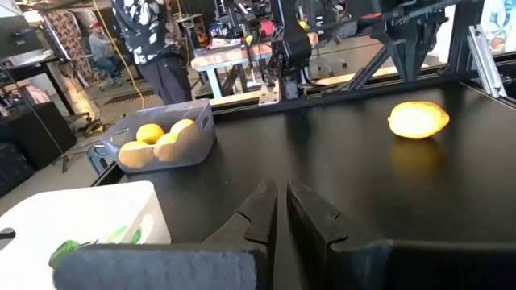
Question: The lone yellow fruit at [418, 120] — how wide is it in reality? In cm, please.
Answer: 5.7 centimeters

